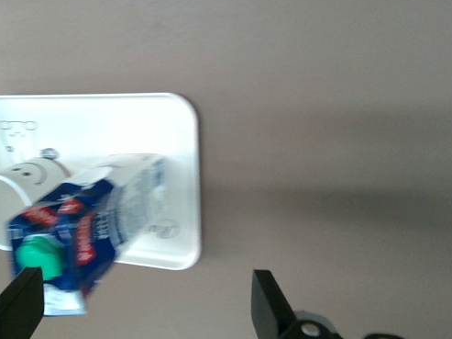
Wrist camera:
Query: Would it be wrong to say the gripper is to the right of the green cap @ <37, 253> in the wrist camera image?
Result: No.
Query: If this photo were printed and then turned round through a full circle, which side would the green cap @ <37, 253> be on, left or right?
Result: Left.
